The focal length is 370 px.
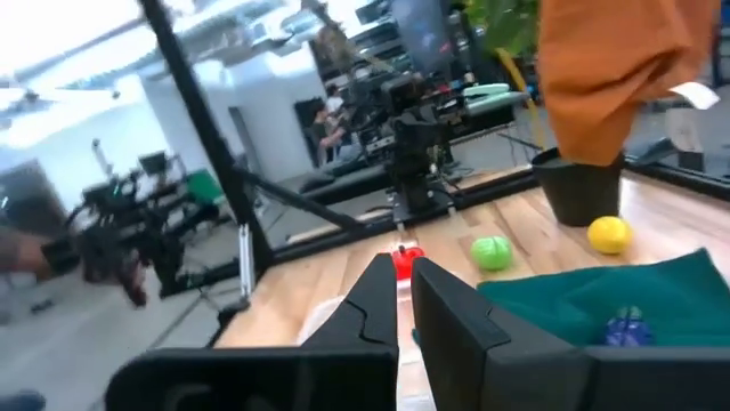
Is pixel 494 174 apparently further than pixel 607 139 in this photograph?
Yes

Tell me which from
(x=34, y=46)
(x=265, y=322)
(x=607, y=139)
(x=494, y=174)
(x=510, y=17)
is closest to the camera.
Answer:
(x=607, y=139)

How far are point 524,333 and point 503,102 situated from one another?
1048 millimetres

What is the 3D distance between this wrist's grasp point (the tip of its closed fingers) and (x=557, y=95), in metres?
0.307

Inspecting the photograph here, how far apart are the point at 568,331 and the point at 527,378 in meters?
0.283

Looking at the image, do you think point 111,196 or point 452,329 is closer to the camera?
point 452,329

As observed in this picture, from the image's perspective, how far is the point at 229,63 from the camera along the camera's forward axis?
4305 mm

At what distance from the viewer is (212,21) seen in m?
4.158

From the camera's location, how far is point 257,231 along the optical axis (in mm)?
801

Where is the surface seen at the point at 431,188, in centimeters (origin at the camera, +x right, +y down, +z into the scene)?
(14.9, -4.4, 79.4)

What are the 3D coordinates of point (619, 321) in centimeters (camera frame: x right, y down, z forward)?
(21.2, 9.2, 30.2)

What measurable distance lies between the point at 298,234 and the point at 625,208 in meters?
0.689

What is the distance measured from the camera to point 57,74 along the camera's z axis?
3.572 metres

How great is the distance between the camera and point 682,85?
361mm

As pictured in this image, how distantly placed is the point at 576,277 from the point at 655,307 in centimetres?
8.6

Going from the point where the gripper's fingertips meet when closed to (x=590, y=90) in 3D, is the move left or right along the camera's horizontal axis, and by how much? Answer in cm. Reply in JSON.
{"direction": "right", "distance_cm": 18.7}

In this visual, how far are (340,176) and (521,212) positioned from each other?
65.4cm

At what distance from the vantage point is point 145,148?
160.18 inches

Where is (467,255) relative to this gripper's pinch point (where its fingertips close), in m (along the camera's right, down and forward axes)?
(0.148, 0.050, 0.452)

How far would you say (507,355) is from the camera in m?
0.054

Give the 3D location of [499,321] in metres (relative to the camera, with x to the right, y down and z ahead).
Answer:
(0.025, 0.021, 0.068)

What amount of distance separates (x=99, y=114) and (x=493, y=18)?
14.574ft

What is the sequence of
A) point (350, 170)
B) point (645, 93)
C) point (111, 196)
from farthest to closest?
point (350, 170), point (111, 196), point (645, 93)

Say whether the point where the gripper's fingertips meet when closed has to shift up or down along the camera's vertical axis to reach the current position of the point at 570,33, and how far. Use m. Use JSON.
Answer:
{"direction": "up", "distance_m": 0.171}

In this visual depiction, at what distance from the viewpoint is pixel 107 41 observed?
3.648m

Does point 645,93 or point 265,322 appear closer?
point 645,93

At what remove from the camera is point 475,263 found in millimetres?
530
